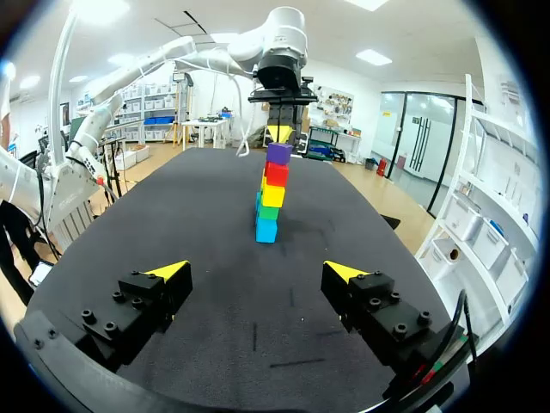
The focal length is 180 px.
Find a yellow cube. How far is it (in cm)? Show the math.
Pixel: (273, 194)
Edge pixels: (262, 194), (283, 198)
Apparent size = sqrt((283 - 262)**2 + (198 - 194)**2) = 21 px
Actual size ~ 3.3 cm
Distance from the camera = focal length * actual size / apparent size = 180 * 3.3 / 21 = 28.3 cm
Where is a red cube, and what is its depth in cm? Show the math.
Pixel: (276, 172)
Edge pixels: (265, 173), (287, 175)
Apparent size = sqrt((287 - 265)**2 + (175 - 173)**2) = 22 px
Actual size ~ 3.4 cm
Distance from the camera = focal length * actual size / apparent size = 180 * 3.4 / 22 = 27.8 cm
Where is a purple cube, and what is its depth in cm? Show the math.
Pixel: (279, 152)
Edge pixels: (268, 152), (290, 155)
Apparent size = sqrt((290 - 268)**2 + (155 - 152)**2) = 22 px
Actual size ~ 3.5 cm
Distance from the camera = focal length * actual size / apparent size = 180 * 3.5 / 22 = 28.6 cm
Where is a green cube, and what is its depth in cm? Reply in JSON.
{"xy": [266, 212], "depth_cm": 28.8}
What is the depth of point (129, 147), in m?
2.965
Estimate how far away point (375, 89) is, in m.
3.706
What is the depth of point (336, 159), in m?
4.293
